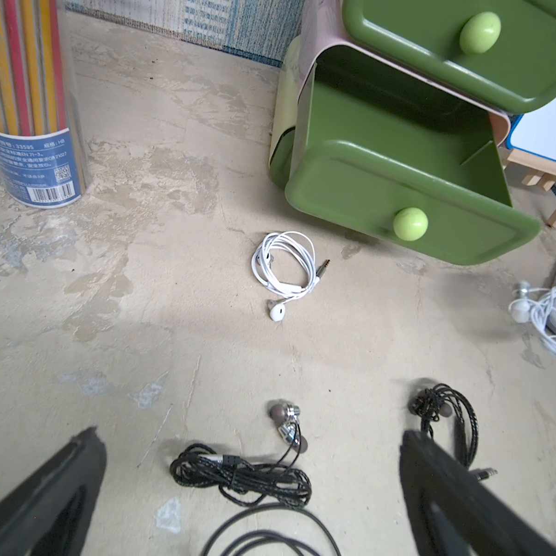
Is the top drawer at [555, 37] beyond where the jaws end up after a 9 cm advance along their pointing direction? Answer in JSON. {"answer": true}
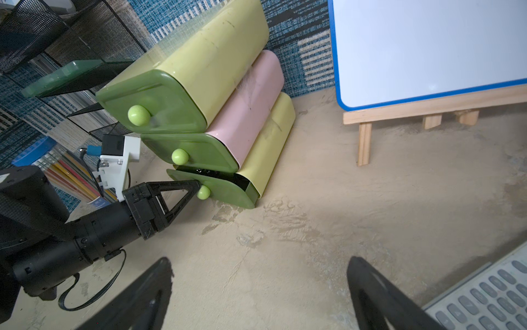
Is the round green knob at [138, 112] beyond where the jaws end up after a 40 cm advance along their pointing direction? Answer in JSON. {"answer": false}
